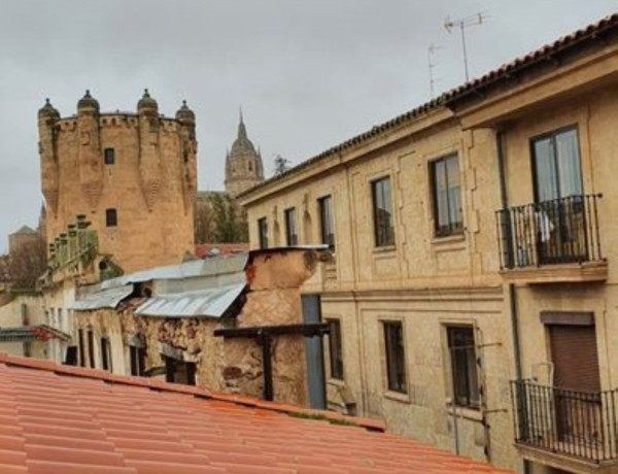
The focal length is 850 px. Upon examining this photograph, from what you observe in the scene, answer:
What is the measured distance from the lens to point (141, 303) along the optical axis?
14.8 m

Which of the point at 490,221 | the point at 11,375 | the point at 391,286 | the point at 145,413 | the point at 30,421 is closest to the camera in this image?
the point at 30,421

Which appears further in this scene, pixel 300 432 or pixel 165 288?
pixel 165 288

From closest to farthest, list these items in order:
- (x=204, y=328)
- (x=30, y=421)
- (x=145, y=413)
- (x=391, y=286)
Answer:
(x=30, y=421), (x=145, y=413), (x=204, y=328), (x=391, y=286)

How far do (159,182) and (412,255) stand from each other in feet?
129

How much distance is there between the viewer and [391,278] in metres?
17.2

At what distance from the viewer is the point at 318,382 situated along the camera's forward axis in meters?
13.5

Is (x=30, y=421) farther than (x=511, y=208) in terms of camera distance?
No

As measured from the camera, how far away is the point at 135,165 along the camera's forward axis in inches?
2096

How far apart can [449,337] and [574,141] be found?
4926 millimetres

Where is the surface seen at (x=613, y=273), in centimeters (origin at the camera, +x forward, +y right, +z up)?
(1131, 405, -49)

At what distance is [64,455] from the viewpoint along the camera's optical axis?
123 inches

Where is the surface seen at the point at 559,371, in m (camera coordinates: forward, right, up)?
(12.56, 3.71, -1.99)

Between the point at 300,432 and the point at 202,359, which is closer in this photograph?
the point at 300,432

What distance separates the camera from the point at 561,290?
40.2 feet

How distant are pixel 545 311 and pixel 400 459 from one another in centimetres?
817

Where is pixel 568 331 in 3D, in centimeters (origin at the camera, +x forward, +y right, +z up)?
(1240, 378, -138)

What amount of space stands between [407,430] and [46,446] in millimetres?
14187

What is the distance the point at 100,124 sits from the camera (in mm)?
53094

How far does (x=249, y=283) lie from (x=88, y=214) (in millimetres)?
45746

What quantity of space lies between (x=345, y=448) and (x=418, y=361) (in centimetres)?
1149

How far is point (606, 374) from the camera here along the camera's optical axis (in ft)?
38.0

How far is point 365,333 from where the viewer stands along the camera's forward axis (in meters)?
18.5
